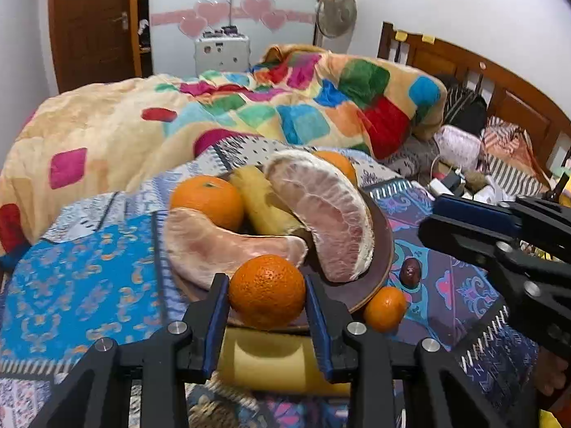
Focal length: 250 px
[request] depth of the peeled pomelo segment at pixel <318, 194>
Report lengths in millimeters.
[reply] 182
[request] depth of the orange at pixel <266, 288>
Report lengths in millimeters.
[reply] 104
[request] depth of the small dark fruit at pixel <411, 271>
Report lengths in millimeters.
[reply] 187
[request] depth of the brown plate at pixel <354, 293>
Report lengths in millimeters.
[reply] 165
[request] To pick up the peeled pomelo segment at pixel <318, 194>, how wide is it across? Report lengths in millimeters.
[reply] 48
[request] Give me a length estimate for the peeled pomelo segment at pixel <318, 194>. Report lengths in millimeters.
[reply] 107
